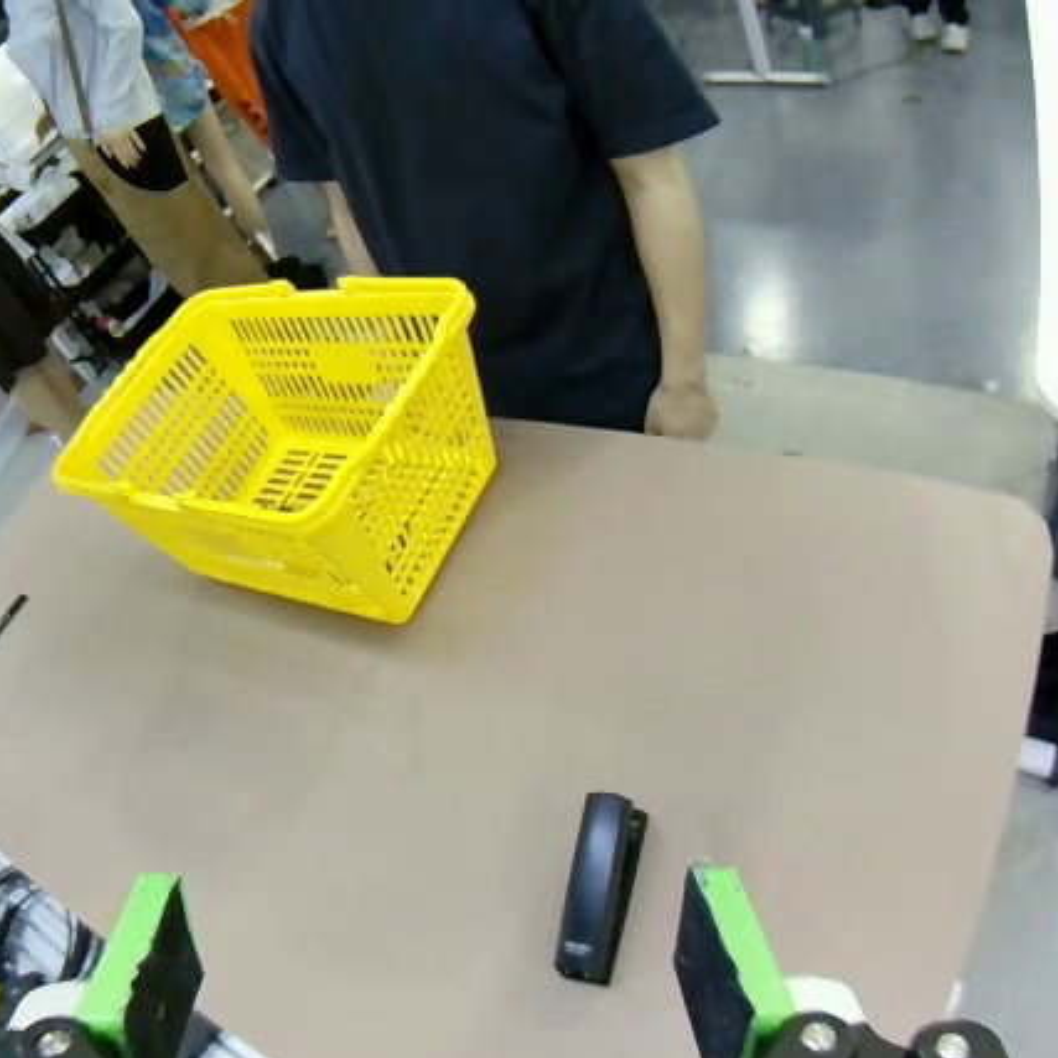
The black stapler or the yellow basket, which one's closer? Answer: black stapler
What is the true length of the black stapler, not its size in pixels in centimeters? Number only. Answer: 11.7
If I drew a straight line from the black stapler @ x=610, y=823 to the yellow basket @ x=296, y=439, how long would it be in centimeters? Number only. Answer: 57.8
